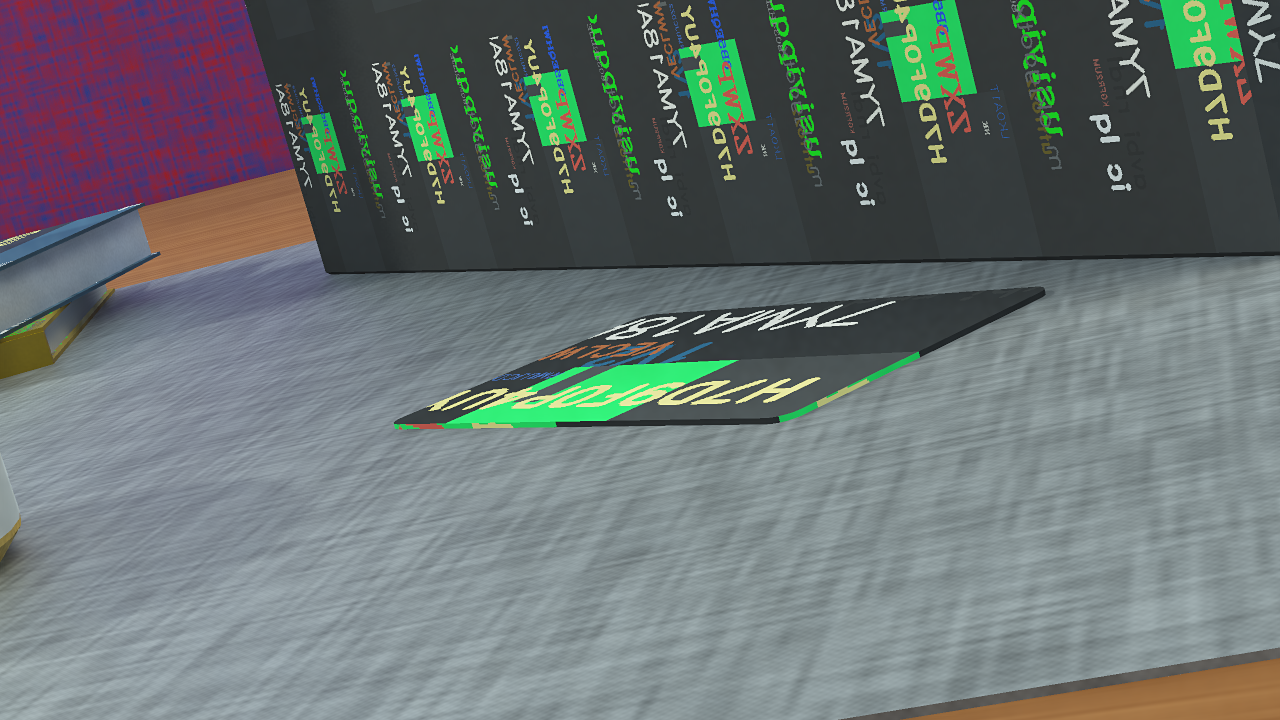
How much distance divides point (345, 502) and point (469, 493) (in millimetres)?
23

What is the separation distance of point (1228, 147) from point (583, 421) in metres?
0.091

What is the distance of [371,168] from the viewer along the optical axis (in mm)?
514

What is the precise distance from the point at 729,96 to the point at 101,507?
12.5cm

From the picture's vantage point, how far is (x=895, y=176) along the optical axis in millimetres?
348

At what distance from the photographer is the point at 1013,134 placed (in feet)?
1.053

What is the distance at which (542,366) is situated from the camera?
347 mm

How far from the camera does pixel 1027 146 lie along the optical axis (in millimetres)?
319

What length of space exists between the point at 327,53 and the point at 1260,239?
0.915 feet

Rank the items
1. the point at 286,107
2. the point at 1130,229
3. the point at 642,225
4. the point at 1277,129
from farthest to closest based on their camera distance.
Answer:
the point at 286,107
the point at 642,225
the point at 1130,229
the point at 1277,129

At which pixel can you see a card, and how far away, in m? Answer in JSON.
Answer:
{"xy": [722, 364], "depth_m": 0.310}

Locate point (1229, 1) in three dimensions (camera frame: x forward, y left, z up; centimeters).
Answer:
(27.8, -7.3, 4.5)

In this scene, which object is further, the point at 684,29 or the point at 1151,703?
the point at 684,29

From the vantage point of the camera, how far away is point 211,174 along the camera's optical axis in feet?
3.463

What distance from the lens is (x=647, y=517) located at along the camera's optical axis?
9.58 inches

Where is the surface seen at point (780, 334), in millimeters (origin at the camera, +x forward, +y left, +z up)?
(320, -20, 4)

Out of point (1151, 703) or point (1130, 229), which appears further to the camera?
point (1130, 229)

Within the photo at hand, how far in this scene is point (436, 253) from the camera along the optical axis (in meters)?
0.500
